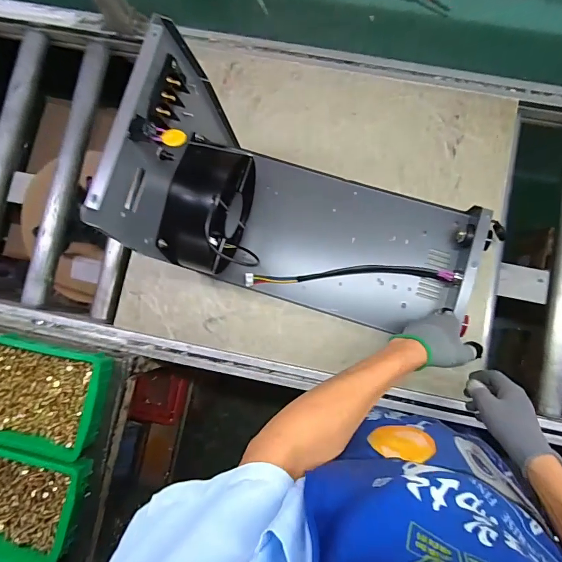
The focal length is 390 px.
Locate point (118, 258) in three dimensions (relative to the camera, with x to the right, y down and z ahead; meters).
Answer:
(-0.331, -0.046, 0.799)

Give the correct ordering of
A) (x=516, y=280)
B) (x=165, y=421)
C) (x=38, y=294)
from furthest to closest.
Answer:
1. (x=165, y=421)
2. (x=516, y=280)
3. (x=38, y=294)

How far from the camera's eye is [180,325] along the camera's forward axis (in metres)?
0.77

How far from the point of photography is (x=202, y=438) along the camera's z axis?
1447 millimetres

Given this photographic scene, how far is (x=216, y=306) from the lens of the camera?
2.503ft

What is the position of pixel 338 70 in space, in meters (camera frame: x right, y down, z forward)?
(0.117, -0.426, 0.769)

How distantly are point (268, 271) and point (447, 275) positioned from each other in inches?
13.36

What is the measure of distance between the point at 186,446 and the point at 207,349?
32.73 inches

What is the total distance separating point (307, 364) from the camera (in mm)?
750

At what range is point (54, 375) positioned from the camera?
722mm

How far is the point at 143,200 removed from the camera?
19.42 inches

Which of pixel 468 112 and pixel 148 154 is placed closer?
pixel 148 154

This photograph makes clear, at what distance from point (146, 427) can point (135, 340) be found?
0.47 meters

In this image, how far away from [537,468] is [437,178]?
0.52 meters

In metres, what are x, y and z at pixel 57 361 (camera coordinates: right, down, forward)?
(-0.408, 0.146, 0.723)

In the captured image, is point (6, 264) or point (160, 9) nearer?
point (160, 9)

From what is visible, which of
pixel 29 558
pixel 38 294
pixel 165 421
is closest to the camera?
pixel 29 558

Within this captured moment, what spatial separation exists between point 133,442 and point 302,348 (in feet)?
2.18

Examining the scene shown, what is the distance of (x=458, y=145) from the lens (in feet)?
2.45

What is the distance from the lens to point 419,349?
0.52 meters

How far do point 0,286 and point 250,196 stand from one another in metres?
1.07

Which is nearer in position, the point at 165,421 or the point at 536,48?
the point at 536,48

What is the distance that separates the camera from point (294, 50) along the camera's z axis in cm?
79.5
